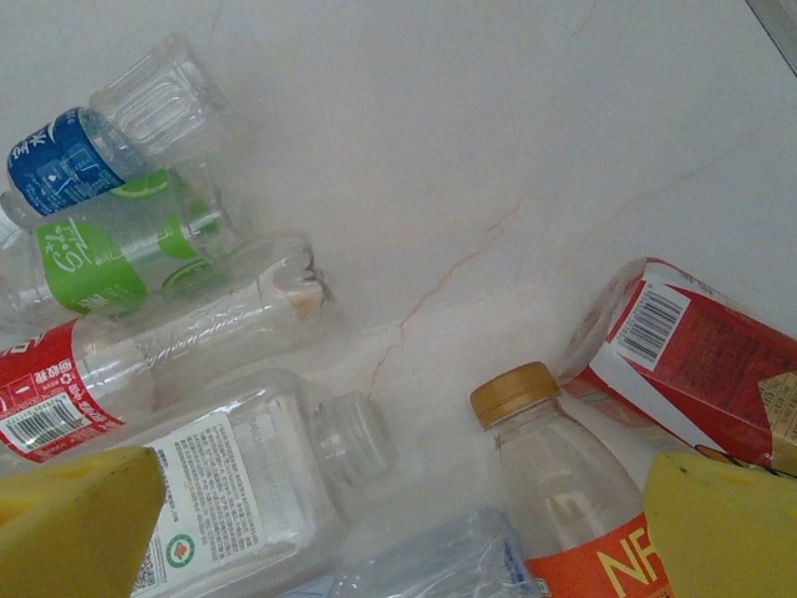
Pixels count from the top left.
Working rightmost-first in the camera view, which should be grasped before the other, the gold-capped bottle @ (559, 474) or the red-labelled bottle @ (697, 360)?
The red-labelled bottle

Suppose the red-labelled bottle @ (697, 360) is to be moved into the gold-capped bottle @ (559, 474)'s column of the photo. Is the needed shift toward the left?
Yes

